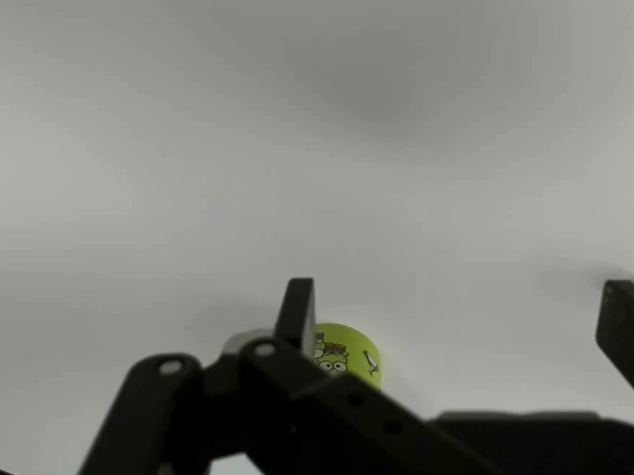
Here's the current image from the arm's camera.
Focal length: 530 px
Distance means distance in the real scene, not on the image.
<question>Straight-line distance, the spot at (612, 121) to the spot at (547, 363)?</question>
<answer>0.205m</answer>
<question>Which is farther from the spot the photo was taken from, the spot at (624, 338) or the spot at (538, 374)?</question>
<answer>the spot at (538, 374)</answer>
<question>Give the 3D distance separating the spot at (610, 219) and the spot at (239, 300).</question>
<answer>0.290m</answer>
<question>What distance is the spot at (473, 206) from the camera at?</question>
<answer>0.372m</answer>
<question>What's the distance from my viewpoint to the spot at (612, 121)?</question>
<answer>0.329m</answer>
<question>Give the depth of the spot at (547, 363) relative to the camera.</question>
<answer>0.426m</answer>
